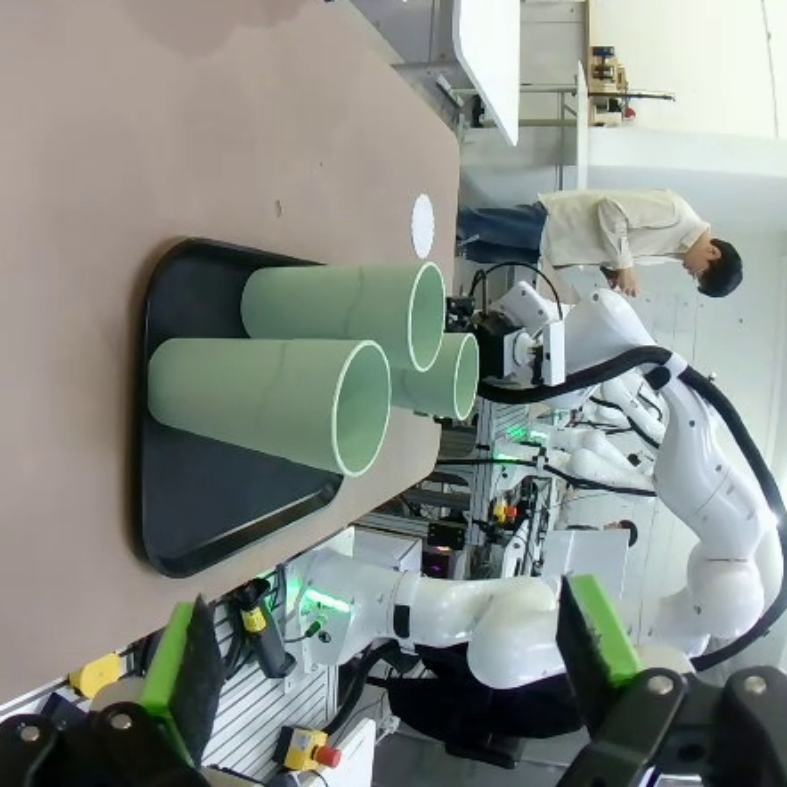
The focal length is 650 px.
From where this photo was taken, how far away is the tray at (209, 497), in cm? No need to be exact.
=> 52
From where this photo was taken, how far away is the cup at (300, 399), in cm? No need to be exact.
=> 37
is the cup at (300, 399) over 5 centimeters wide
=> Yes
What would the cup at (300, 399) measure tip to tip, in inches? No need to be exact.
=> 7
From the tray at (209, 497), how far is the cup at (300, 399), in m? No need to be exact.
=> 0.20
